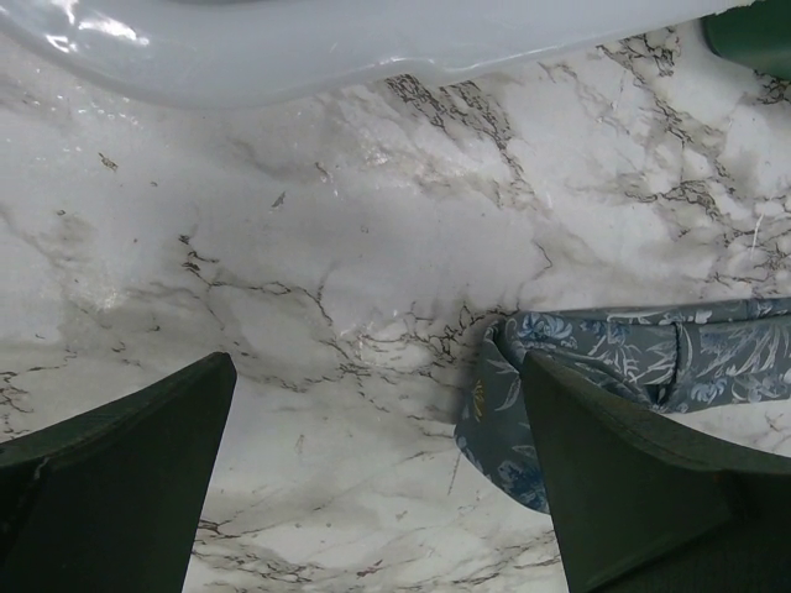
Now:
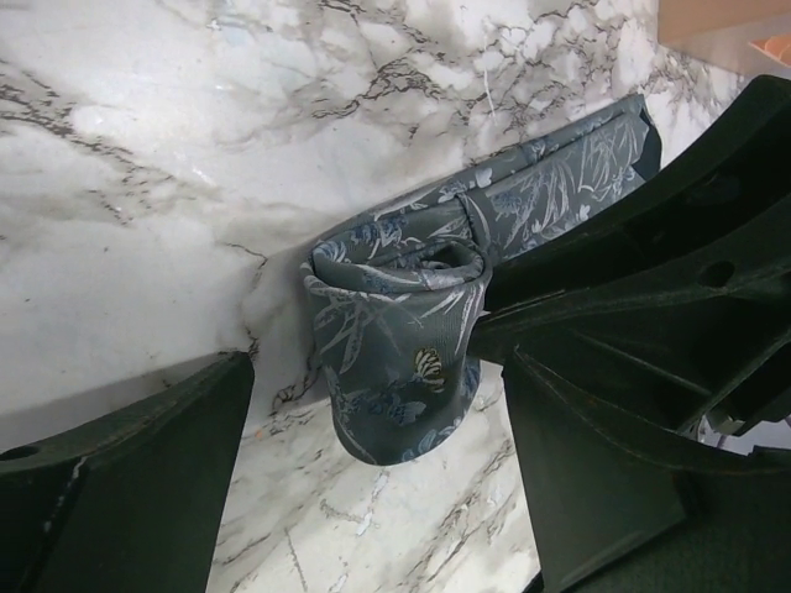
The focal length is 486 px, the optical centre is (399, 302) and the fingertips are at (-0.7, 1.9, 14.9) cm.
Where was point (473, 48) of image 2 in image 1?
[761, 195]
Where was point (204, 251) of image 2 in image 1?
[524, 242]
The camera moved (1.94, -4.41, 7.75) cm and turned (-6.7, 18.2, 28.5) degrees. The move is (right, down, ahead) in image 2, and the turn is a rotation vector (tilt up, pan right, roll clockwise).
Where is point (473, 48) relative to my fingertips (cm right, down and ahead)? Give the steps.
In image 1: (761, 195)
Lens distortion: small, but the shift is too small to rely on once the turn is undone
Depth by eye ≈ 21.5 cm
Right of the camera = (x - centre x) × depth / focal length = (473 - 399) × 21.5 / 486 = 3.3 cm
Down from the camera = (y - centre y) × depth / focal length = (48 - 302) × 21.5 / 486 = -11.2 cm
Offset = (right, down, depth) - fingertips = (3.3, -11.2, 21.5) - (-0.7, 1.9, 14.9) = (4.0, -13.1, 6.6) cm
Is that point where the fingertips would close? no
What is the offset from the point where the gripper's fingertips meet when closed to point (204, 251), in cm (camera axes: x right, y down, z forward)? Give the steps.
In image 1: (524, 242)
Lens distortion: small
Without the rotation = (524, 242) rotated by (6.7, -18.2, -28.5) degrees = (316, 171)
Parallax in x = 316 - 204 = 112 px
Pixels from centre = 316 - 399 = -83 px
Depth = (focal length × move right - pixels from centre × move ahead) / parallax = (486 × 1.94 - (-83) × 7.75) / 112 = (942.84 - (-643.25)) / 112 = 1586.09 / 112 = 14.2 cm
Right of the camera = (x - centre x) × depth / focal length = (204 - 399) × 14.2 / 486 = -5.7 cm
Down from the camera = (y - centre y) × depth / focal length = (251 - 302) × 14.2 / 486 = -1.5 cm
Offset = (right, down, depth) - fingertips = (-5.7, -1.5, 14.2) - (-0.7, 1.9, 14.9) = (-5.0, -3.4, -0.7) cm
Is that point where the fingertips would close? no
